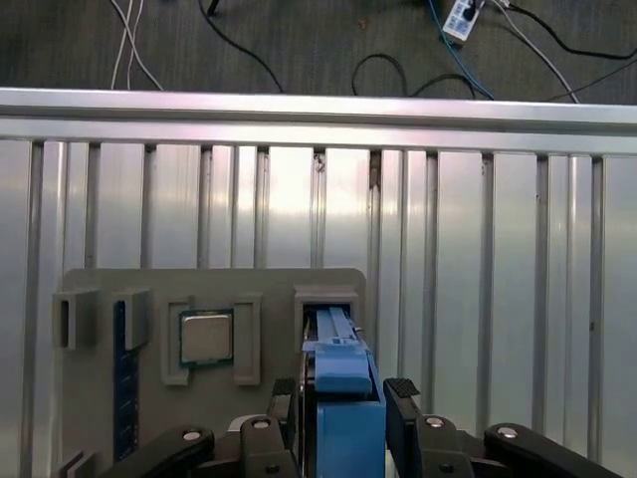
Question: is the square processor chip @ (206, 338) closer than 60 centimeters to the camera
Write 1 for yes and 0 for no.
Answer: 1

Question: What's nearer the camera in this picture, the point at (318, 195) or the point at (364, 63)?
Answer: The point at (318, 195), I think.

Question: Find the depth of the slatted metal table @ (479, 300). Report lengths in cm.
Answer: Estimated at 28.0 centimeters.

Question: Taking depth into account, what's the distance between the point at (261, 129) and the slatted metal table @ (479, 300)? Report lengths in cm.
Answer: It comes to 19.7 centimeters.

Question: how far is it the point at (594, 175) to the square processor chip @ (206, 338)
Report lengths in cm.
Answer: Around 29.8 centimeters, point to point.

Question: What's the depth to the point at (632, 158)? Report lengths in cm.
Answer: It's about 28.2 centimeters away.

